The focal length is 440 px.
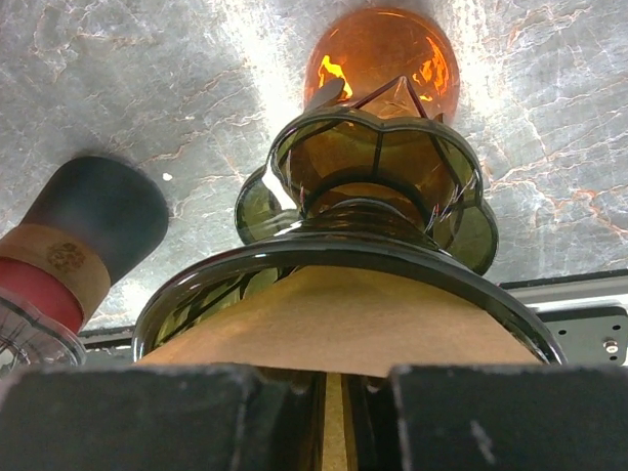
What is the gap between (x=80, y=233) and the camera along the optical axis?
28.4 cm

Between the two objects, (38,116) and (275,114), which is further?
(38,116)

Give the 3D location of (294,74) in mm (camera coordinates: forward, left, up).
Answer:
(268, 11, 98)

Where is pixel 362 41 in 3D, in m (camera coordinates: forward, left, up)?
(0.232, -0.026, 0.103)

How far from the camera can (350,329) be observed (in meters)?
0.071

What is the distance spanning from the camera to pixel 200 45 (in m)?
0.267

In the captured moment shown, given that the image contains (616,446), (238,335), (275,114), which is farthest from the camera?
(275,114)

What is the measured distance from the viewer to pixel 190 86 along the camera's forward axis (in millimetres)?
285

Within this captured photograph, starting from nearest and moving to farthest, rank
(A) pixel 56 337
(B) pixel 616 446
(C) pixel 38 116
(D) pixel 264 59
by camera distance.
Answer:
1. (B) pixel 616 446
2. (A) pixel 56 337
3. (D) pixel 264 59
4. (C) pixel 38 116

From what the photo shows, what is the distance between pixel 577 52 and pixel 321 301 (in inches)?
9.38

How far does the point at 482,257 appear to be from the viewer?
0.499 ft

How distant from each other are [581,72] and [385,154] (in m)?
0.172

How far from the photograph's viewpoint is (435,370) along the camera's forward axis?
0.034 meters

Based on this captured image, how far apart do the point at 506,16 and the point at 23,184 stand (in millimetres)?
367

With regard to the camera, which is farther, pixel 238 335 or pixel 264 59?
pixel 264 59

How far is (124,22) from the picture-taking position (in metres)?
0.267

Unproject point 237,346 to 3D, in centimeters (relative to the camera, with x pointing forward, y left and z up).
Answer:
(6.9, 1.2, -1.7)

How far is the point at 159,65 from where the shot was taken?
280 mm

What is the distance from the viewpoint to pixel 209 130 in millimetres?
302

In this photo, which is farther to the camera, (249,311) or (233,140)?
(233,140)

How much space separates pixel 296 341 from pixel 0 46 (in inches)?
12.87

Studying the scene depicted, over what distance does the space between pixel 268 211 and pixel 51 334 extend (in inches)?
6.06

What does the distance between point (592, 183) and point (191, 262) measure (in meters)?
0.312
